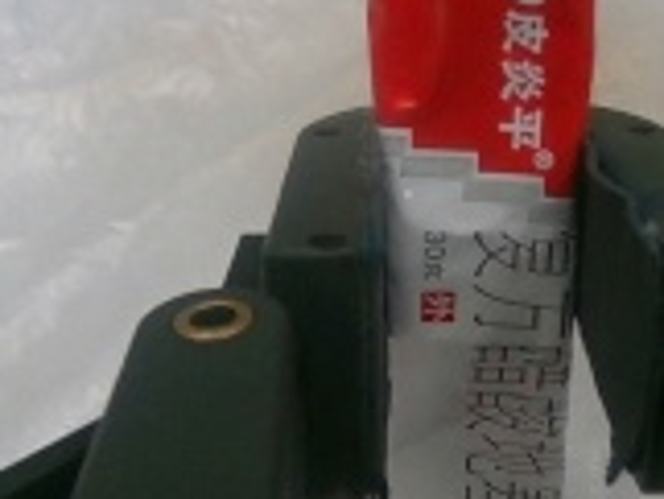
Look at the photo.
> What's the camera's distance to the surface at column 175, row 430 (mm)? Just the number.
66
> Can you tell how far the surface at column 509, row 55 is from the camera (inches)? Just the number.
3.7
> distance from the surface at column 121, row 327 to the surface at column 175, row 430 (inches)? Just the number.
4.4
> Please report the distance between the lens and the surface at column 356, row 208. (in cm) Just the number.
8.8
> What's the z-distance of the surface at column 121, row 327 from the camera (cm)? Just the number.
17.4
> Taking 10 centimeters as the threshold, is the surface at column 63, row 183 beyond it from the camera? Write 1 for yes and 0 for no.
1
